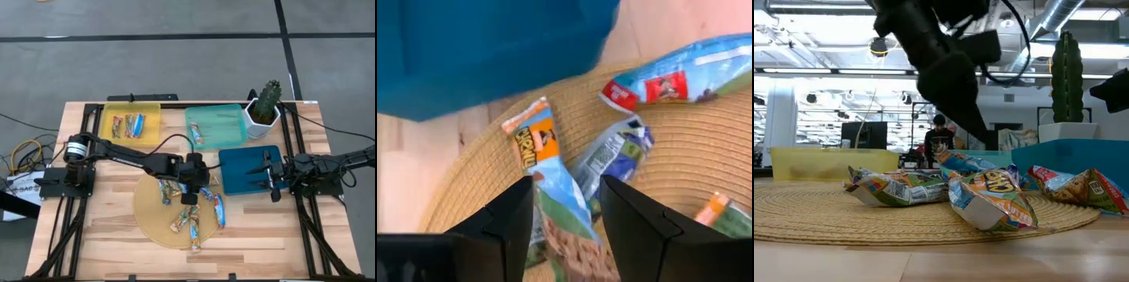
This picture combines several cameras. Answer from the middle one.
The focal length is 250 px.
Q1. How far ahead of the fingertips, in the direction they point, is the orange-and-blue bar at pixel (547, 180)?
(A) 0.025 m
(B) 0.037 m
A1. (B) 0.037 m

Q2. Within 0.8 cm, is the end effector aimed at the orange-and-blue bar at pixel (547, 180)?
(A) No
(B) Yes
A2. (A) No

